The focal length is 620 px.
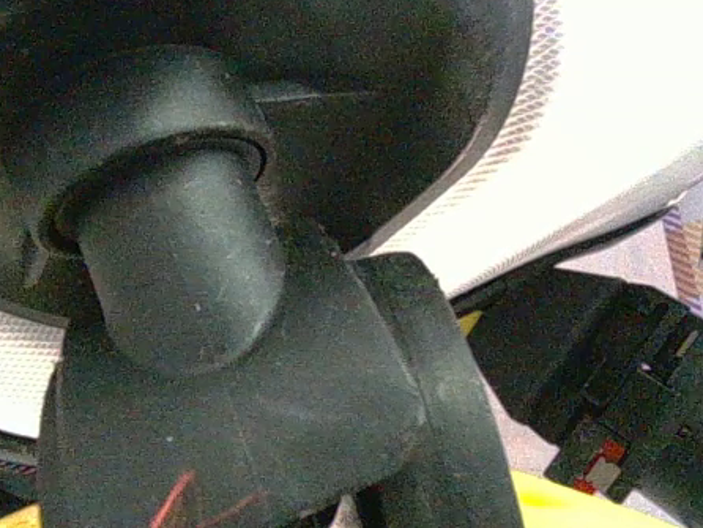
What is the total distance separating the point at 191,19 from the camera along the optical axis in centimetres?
5.8

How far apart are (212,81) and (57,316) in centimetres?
4.9

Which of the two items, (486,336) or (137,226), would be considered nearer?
(137,226)

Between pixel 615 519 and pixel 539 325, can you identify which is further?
pixel 539 325

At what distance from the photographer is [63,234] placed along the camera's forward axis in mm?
64

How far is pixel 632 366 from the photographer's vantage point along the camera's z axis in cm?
20.5

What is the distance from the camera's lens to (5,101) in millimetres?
59

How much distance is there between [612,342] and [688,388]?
28 millimetres

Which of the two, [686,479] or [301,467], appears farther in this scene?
[686,479]

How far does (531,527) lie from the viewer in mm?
71

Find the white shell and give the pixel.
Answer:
[681, 37]

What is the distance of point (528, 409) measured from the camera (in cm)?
21.5

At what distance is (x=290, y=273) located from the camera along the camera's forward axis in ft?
0.207

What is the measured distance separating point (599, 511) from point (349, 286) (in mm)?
43

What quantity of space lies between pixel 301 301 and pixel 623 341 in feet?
0.589

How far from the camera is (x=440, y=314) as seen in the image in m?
0.065

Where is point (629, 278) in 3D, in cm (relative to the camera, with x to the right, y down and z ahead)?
(25.0, 1.3, 56.5)

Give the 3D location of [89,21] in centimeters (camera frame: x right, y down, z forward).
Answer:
(-2.4, -2.2, 5.5)
